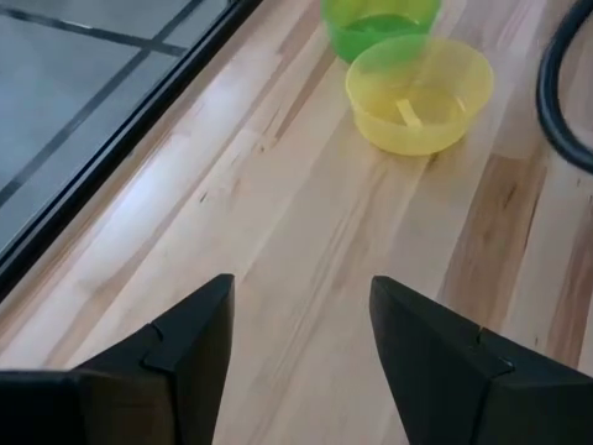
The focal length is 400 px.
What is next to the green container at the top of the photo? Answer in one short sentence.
A yellow bowl is right next to the green container.
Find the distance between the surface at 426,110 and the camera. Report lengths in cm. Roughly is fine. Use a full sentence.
The distance between the lens and the surface at 426,110 is 38 cm.
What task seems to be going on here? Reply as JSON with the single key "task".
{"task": "using a gripper to handle bowls or their contents on a wooden table"}
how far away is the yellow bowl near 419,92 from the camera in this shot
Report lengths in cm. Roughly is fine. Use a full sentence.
The depth at the yellow bowl near 419,92 is 39 cm.
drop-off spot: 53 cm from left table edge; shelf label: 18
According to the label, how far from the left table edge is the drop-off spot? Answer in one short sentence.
The drop-off spot is 53 cm from the left table edge.
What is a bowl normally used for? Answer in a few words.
Holding food or small items.
